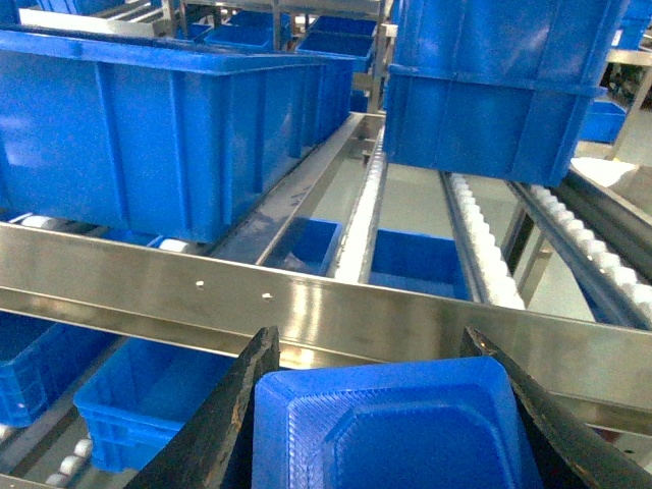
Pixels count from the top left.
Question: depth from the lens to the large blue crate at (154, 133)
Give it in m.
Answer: 0.355 metres

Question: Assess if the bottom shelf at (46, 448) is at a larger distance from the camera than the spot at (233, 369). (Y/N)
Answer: Y

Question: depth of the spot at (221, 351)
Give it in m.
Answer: 0.372 metres

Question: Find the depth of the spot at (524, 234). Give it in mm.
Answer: 1055 millimetres

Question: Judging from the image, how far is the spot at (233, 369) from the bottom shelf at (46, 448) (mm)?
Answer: 894 millimetres

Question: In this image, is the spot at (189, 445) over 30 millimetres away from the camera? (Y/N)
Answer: Y

